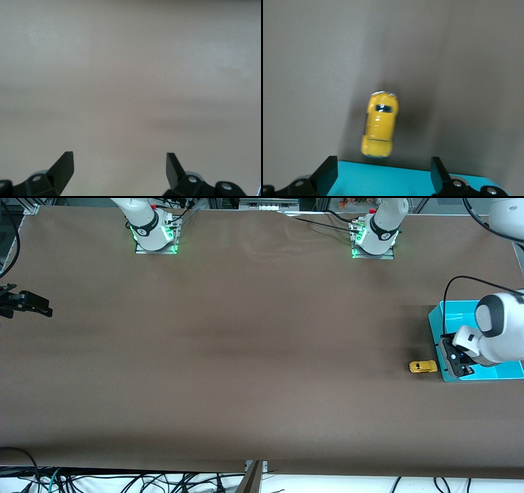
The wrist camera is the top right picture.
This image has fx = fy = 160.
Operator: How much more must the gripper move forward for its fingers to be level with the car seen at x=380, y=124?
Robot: 2.6 inches
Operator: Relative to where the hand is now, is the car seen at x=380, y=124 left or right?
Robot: left
